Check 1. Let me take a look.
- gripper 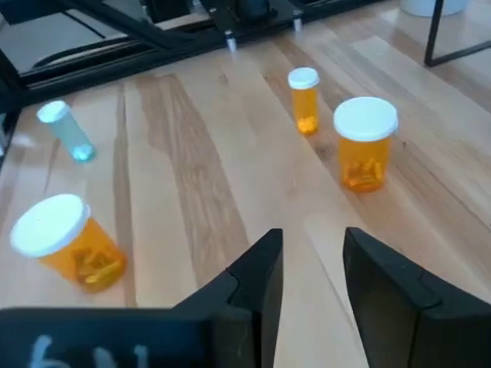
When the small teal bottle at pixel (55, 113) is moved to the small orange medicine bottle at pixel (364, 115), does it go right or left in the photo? Right
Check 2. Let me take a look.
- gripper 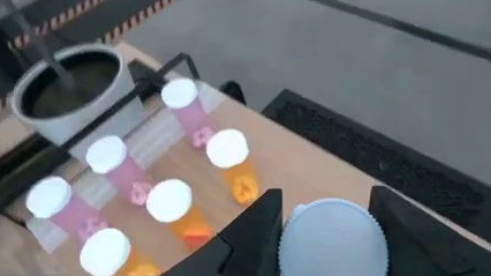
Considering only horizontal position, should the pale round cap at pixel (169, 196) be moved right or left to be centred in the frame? Right
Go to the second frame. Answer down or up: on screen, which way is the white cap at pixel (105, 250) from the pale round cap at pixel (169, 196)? Down
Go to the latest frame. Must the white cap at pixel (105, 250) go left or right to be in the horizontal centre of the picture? Right
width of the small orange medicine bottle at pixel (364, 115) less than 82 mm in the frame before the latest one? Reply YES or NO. YES
